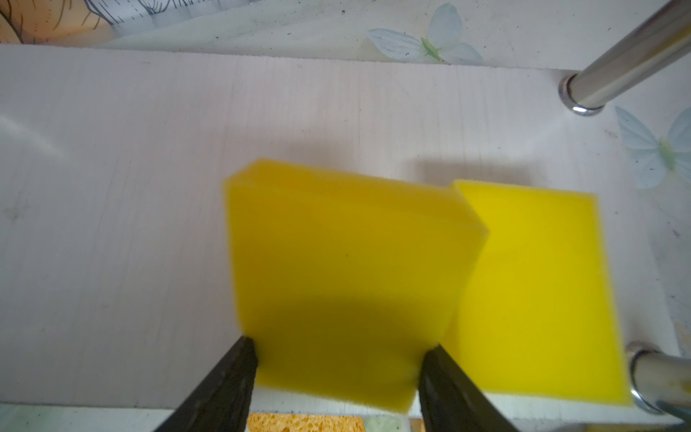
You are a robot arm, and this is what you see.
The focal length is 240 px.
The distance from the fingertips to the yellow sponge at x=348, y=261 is four centimetres.
